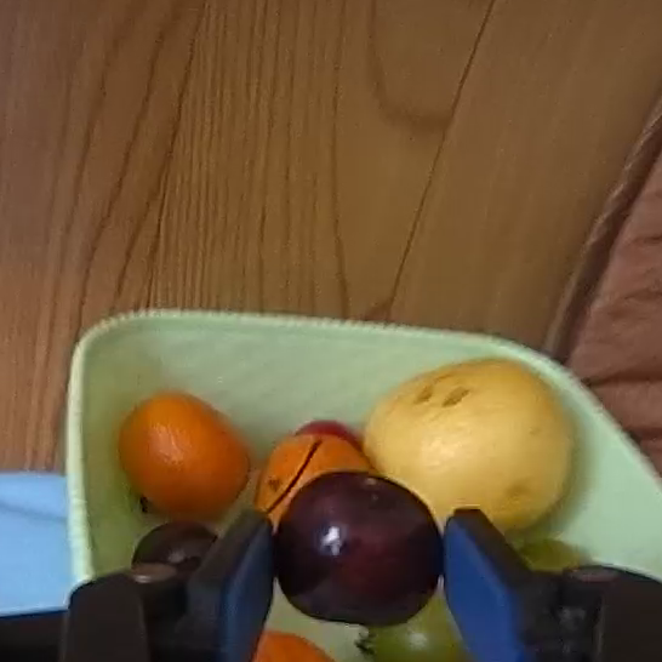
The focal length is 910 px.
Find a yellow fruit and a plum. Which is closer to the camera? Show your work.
Yellow fruit: pixel (480, 432), depth: about 26.4 cm
Plum: pixel (359, 552), depth: about 14.5 cm
Depths: 14.5 < 26.4
Closer to the camera: plum
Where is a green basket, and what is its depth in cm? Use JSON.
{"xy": [272, 371], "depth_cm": 29.0}
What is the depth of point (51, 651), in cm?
9.2
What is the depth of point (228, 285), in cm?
30.9
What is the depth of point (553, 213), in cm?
32.7
